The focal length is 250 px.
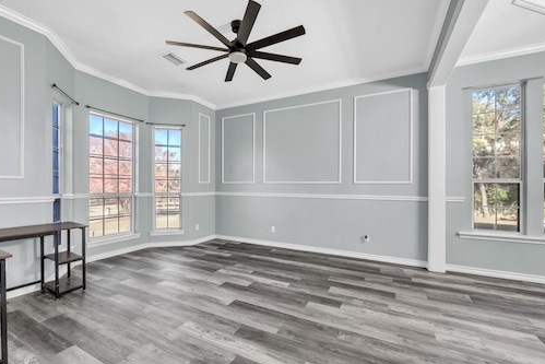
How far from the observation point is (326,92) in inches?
180

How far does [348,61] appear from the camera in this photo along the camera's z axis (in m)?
3.78

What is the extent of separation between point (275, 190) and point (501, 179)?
3296 mm

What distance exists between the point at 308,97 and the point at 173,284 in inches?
150

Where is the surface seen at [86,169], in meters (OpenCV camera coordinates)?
(-2.83, -0.17, 3.53)

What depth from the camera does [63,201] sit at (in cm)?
317

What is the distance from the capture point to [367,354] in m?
1.76

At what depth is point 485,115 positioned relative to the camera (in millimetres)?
3784

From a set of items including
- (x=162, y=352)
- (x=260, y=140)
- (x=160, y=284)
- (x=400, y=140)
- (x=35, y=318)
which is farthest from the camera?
(x=260, y=140)

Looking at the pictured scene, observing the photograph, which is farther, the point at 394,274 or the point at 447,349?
the point at 394,274

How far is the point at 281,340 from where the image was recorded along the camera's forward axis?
1853 millimetres

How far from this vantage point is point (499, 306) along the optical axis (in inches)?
103

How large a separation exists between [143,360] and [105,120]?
3797 mm

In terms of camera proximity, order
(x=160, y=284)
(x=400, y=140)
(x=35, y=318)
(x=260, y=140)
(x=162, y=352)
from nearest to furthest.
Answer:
(x=162, y=352) < (x=35, y=318) < (x=160, y=284) < (x=400, y=140) < (x=260, y=140)

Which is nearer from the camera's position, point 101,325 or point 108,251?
point 101,325

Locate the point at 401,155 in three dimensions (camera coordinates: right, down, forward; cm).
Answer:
(193, -38, 405)

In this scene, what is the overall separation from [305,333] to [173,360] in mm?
1017

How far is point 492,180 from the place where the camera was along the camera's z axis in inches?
145

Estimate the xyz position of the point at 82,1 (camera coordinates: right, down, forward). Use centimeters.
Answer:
(-187, -174, 238)

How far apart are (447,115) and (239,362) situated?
403 cm

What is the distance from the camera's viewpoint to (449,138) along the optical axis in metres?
3.76

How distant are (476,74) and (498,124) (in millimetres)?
727

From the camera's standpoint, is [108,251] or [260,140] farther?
[260,140]
